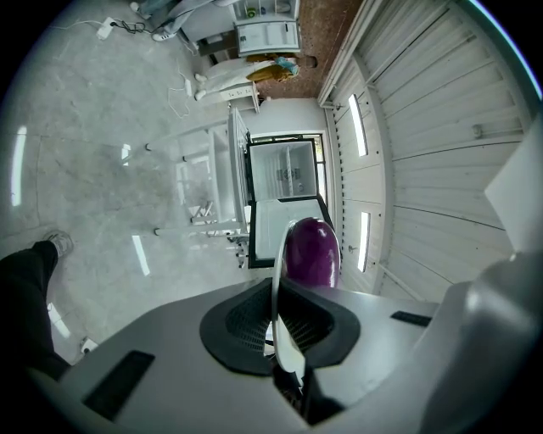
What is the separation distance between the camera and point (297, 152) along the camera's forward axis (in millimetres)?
949

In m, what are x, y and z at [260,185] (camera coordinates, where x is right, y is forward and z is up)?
(-0.107, 1.039, 0.250)

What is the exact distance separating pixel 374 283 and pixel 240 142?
121.29 inches

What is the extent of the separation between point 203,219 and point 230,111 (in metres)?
3.030

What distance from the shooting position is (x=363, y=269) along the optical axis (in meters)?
2.102

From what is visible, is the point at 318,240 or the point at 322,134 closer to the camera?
the point at 318,240

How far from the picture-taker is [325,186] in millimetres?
3746

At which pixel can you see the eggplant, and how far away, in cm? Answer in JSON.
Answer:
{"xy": [311, 252], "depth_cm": 10.7}

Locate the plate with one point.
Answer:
(277, 280)

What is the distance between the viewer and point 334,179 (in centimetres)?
340.7

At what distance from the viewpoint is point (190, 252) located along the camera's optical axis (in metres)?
1.223

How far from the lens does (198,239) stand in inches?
55.46

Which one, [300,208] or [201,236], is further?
[201,236]

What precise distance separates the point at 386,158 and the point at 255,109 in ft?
10.749

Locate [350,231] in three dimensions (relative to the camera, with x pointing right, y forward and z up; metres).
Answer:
(2.089, 3.174, -0.450)

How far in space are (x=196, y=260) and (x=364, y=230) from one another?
8.694 ft

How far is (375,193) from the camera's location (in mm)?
2095

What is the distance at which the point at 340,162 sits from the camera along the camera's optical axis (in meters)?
3.293

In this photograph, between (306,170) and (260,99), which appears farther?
(260,99)
